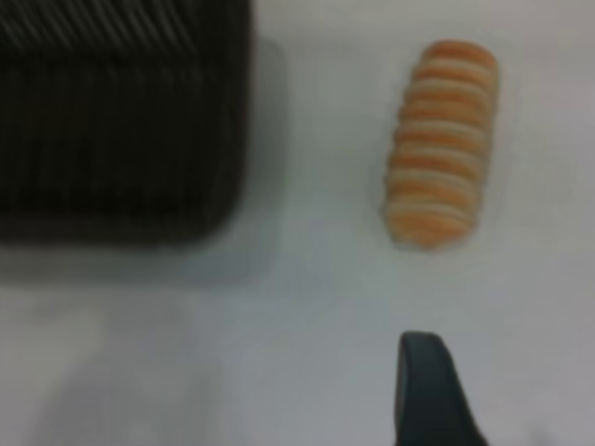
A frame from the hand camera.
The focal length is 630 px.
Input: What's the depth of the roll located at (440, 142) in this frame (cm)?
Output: It's roughly 40.9 centimeters from the lens.
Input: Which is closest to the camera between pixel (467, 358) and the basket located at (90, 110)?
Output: Pixel (467, 358) sits closer.
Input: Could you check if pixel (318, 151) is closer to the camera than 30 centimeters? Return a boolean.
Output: false
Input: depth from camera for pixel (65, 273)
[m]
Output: That's 0.468 meters.
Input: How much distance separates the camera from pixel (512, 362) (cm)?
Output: It's roughly 39.6 centimeters from the lens.
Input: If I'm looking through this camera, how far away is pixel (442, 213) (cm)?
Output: About 39.3 centimeters.
